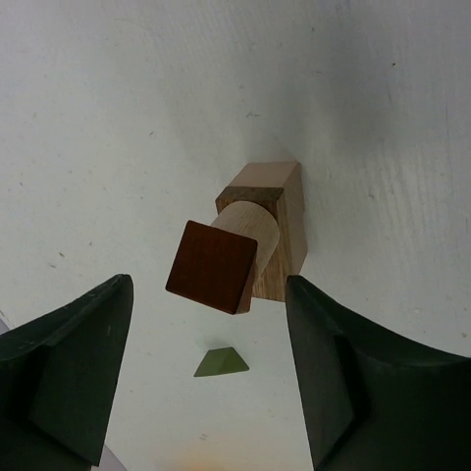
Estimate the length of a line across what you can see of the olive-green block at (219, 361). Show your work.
Real size ~ 2.0 cm
Opposite edges: (218, 349), (222, 374)
Size in the image = sqrt((222 - 218)**2 + (374 - 349)**2) = 25 px
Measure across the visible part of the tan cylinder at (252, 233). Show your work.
Real size ~ 2.8 cm
Opposite edges: (229, 205), (270, 255)
Size in the image = sqrt((270 - 229)**2 + (255 - 205)**2) = 65 px
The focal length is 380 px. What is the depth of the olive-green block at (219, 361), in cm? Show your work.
Depth = focal length * real size / size in the image = 380 * 2.0 / 25 = 30.4 cm
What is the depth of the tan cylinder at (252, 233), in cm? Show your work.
Depth = focal length * real size / size in the image = 380 * 2.8 / 65 = 16.4 cm
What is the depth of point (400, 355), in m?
0.070
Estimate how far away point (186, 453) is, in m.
0.472
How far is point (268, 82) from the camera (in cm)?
17.9
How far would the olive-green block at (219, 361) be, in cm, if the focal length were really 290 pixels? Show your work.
Depth = focal length * real size / size in the image = 290 * 2.0 / 25 = 23.2 cm
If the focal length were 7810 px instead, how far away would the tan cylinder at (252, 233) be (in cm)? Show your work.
Depth = focal length * real size / size in the image = 7810 * 2.8 / 65 = 336.4 cm
